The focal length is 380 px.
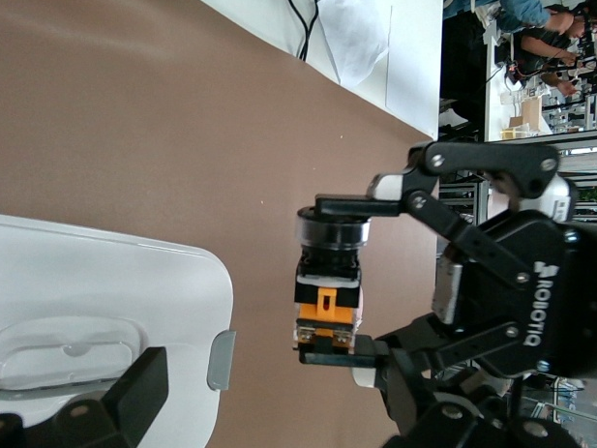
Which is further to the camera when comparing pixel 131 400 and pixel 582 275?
pixel 582 275

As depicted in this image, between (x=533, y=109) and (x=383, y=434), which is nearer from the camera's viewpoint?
(x=383, y=434)

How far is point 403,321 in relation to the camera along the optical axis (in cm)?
110.6

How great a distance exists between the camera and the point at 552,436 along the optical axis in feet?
0.300

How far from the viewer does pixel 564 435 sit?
0.303 ft

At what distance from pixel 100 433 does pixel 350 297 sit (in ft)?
0.372

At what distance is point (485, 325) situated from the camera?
7.12 inches

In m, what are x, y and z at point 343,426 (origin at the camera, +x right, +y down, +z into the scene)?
(0.105, 0.478, 0.876)

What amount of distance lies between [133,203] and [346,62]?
599 millimetres

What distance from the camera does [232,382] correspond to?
62.0cm

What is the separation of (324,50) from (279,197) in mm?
349

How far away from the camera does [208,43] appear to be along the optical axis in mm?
574

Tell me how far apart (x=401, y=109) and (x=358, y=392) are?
0.783m

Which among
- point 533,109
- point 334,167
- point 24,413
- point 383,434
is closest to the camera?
point 24,413

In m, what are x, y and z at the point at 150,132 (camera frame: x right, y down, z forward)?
(-0.200, -0.124, 0.506)

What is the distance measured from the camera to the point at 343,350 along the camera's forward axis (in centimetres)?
18.6

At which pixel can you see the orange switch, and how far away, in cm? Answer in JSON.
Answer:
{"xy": [327, 283], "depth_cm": 17.7}

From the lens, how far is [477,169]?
0.181m
